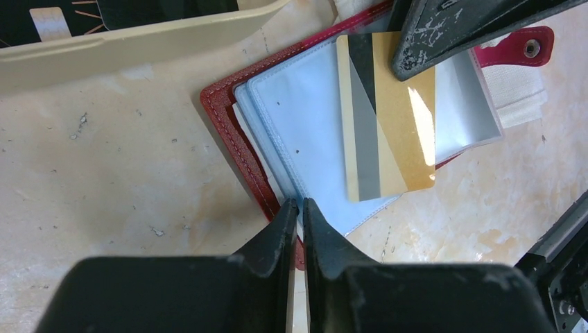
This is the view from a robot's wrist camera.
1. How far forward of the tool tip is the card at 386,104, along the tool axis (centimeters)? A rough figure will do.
About 4cm.
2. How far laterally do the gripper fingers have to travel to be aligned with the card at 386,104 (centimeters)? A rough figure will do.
Right 5cm.
